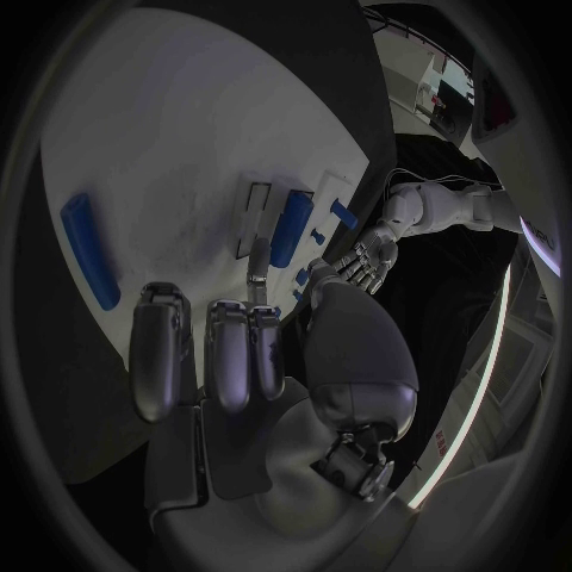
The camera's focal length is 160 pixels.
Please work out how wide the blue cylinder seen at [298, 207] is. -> The blue cylinder seen at [298, 207] is roughly 0.023 meters across.
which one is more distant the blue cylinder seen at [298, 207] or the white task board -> From the camera's viewpoint, the farther of the blue cylinder seen at [298, 207] and the white task board is the blue cylinder.
